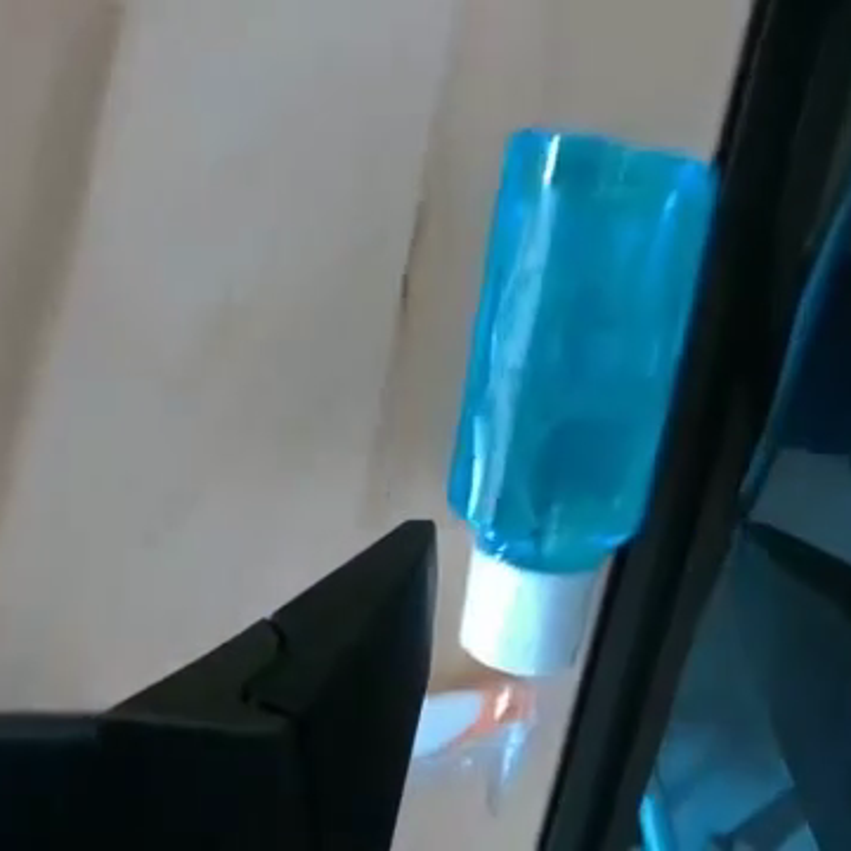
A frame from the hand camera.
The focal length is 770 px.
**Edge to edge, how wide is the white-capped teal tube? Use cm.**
Approx. 3.4 cm

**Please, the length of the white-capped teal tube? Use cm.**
Approx. 9.4 cm

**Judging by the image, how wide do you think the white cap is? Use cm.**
Approx. 2.5 cm

